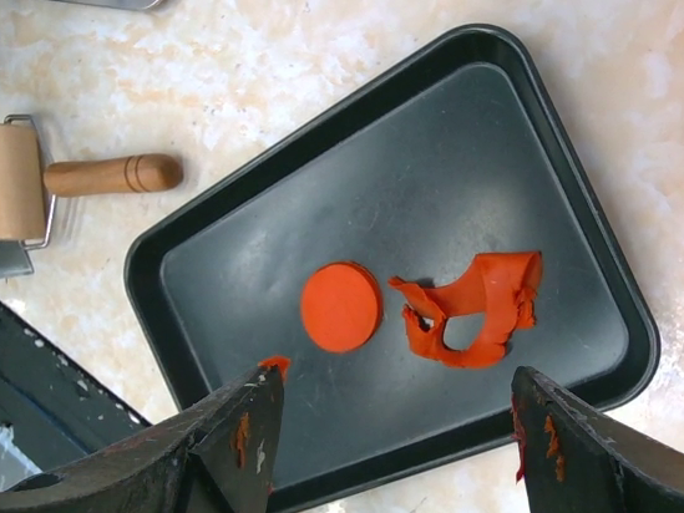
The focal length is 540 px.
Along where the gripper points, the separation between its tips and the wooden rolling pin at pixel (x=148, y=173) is 9.9 inches.
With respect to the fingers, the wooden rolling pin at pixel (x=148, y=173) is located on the left.
